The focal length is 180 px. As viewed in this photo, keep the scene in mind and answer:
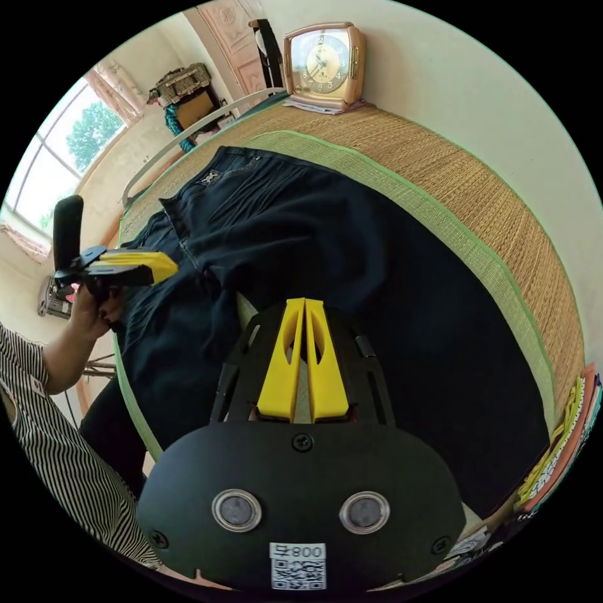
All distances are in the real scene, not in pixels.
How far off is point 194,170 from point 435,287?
55.3 cm

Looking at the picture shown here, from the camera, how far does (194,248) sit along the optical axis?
8.87 inches

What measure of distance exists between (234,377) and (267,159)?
34.5 centimetres

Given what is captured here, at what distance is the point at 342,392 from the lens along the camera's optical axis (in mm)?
63

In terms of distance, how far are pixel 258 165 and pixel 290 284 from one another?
0.245 m

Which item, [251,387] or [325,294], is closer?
[251,387]

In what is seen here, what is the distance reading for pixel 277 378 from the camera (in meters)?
0.068

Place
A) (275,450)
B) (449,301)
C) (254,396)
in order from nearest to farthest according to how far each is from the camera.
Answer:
(275,450) → (254,396) → (449,301)

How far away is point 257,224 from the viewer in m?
0.208

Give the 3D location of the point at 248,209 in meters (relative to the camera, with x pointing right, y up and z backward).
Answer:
(-0.077, 0.133, -0.229)

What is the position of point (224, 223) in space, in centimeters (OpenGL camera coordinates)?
(-11.6, 11.7, -23.4)

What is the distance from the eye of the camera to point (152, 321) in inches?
8.59

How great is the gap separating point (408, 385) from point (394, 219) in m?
0.187

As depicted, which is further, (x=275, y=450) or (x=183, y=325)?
(x=183, y=325)

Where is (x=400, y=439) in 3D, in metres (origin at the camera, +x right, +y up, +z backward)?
(0.032, -0.045, -0.041)

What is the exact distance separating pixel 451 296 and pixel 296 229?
0.194 m

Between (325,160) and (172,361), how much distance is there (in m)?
0.385

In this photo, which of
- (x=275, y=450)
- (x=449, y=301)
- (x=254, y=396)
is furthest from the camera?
(x=449, y=301)

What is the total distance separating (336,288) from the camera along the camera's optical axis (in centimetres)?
17.8

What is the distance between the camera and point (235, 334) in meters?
0.186

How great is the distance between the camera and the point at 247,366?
7.2cm

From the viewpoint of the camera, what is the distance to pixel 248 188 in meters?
0.246
